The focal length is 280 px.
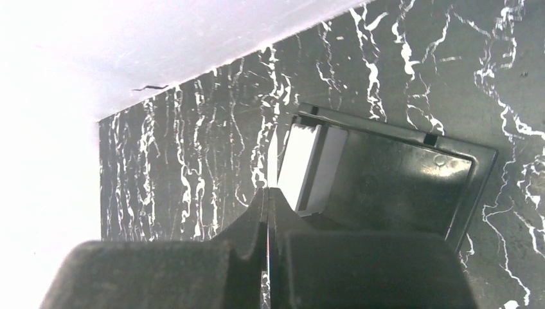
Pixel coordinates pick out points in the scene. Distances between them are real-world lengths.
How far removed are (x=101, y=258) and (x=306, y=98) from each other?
1.028ft

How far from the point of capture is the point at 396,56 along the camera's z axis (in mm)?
265

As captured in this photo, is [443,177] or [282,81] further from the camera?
[282,81]

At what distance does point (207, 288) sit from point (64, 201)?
2.844ft

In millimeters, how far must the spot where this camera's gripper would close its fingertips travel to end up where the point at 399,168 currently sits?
163

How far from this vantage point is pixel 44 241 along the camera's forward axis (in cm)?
67.4

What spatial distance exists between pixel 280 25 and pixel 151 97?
0.349 meters

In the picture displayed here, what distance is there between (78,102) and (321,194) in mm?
571

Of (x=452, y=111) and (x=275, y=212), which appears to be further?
(x=452, y=111)

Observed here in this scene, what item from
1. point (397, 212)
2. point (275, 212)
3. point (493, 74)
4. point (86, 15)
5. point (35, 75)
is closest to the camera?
point (275, 212)

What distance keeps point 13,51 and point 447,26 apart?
507 millimetres

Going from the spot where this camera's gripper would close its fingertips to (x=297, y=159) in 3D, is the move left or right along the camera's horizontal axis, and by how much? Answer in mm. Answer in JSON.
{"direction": "right", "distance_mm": 26}

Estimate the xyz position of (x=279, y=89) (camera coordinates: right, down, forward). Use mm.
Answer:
(9, -87, 354)

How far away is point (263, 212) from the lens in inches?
4.09

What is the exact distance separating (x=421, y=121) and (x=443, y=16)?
9.3 cm

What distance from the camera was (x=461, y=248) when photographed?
8.98 inches

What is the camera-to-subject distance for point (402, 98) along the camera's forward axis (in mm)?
261

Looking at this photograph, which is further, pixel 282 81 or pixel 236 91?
pixel 236 91

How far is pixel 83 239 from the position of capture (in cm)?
73.5

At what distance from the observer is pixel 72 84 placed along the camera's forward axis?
484 mm

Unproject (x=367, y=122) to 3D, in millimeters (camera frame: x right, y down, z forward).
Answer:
(95, -35, 279)

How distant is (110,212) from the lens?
26.88 inches

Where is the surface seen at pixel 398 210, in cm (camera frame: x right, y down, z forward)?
(11.6, 5.0, 25.8)

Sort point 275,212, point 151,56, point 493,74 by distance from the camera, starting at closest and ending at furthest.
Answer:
point 275,212, point 493,74, point 151,56

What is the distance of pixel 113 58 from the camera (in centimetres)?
40.0

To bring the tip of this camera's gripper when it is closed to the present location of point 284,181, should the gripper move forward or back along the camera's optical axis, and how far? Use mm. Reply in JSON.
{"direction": "forward", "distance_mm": 126}

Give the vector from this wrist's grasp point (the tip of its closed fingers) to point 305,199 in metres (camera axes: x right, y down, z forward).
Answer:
(0.034, 0.023, 0.126)
